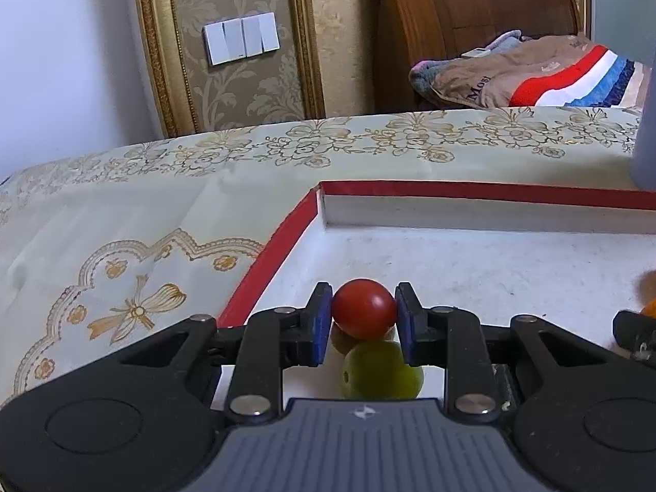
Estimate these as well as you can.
depth from camera for the small red tomato @ <362, 303>
Answer in mm.
=> 137 millimetres
i wonder if the small red tomato @ <362, 303> is wider than 58 millimetres
=> No
Distance of the green tomato @ <374, 371> from the lens (mm)?
=> 140 millimetres
